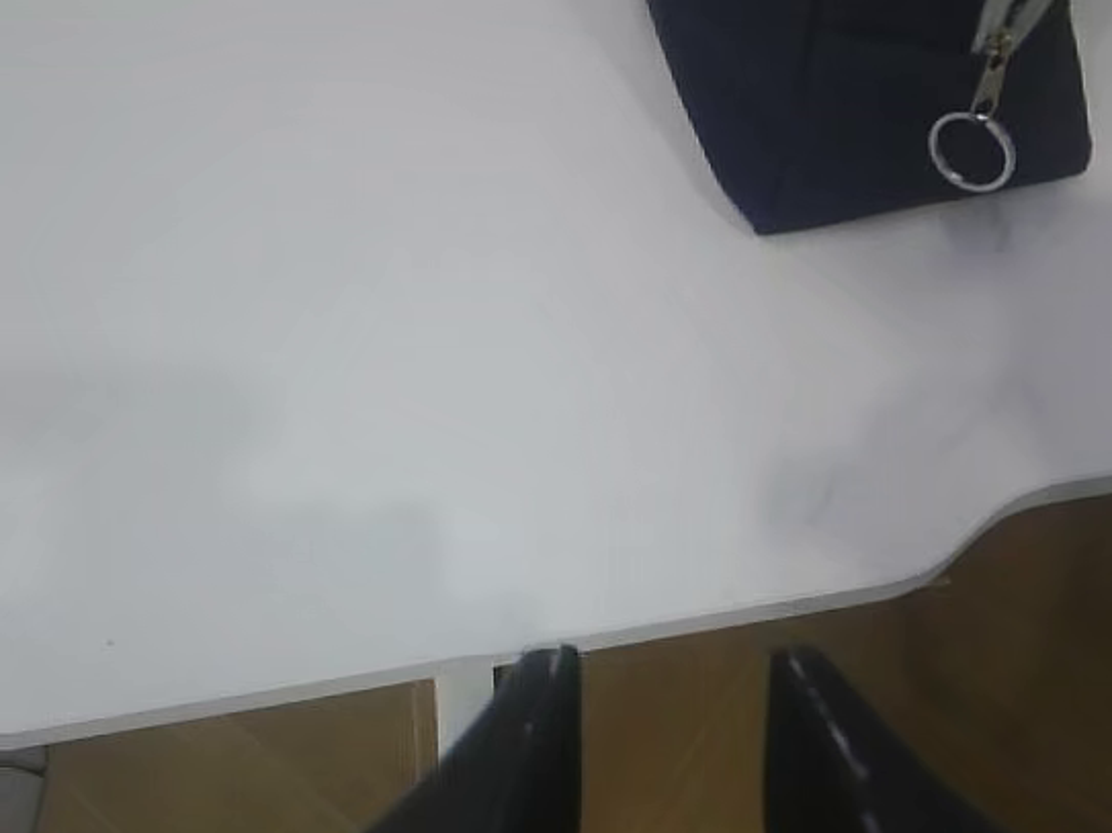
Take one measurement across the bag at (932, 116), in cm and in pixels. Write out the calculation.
Physical size ≈ 15.1 cm
Endpoints: (689, 116), (1086, 116)
Size in pixels = 1086 - 689 = 397 px
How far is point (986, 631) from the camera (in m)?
1.12
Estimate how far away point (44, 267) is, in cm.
41.1
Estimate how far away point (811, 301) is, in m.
0.39
